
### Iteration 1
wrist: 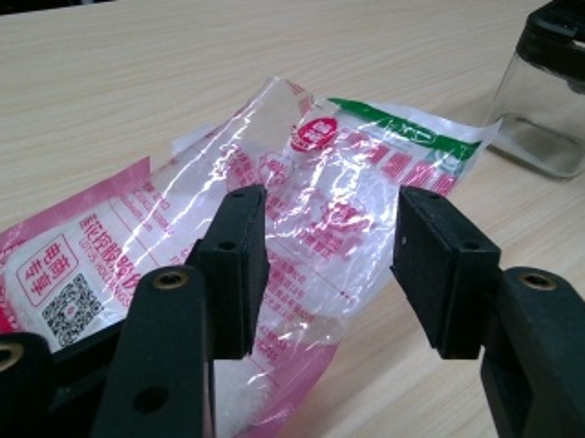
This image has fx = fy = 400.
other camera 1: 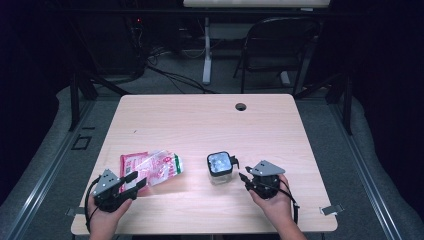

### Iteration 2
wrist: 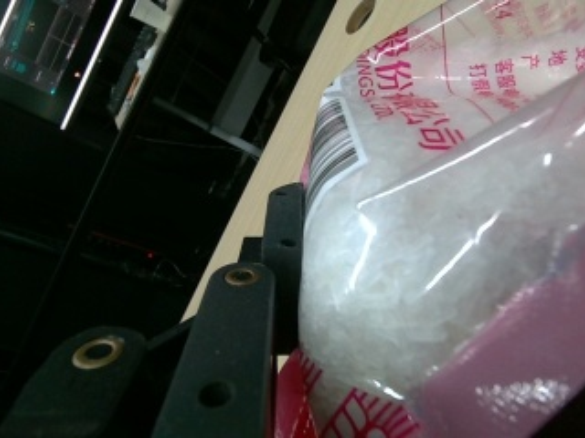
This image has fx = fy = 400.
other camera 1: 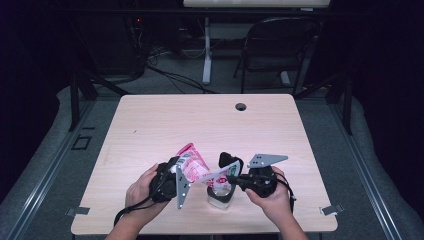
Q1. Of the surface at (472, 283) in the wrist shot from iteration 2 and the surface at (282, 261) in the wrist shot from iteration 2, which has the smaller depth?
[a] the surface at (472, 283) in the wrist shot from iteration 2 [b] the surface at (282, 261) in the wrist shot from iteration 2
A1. a

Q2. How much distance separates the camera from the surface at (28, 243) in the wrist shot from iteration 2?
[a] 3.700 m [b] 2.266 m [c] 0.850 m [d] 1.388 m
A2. d

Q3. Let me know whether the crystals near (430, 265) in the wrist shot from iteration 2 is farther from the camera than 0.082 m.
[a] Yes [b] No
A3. b

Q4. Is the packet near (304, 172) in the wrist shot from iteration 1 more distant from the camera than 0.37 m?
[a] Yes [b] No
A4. b

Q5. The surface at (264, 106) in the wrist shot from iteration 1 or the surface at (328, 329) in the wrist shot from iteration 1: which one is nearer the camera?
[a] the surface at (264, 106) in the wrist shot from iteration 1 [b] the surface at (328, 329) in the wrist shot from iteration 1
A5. b

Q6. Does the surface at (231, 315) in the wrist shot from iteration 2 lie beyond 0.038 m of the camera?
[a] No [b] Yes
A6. b

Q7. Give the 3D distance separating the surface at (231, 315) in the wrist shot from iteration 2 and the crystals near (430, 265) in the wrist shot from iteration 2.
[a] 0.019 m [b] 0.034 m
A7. b

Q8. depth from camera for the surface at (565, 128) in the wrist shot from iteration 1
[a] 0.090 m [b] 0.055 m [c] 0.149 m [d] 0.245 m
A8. d

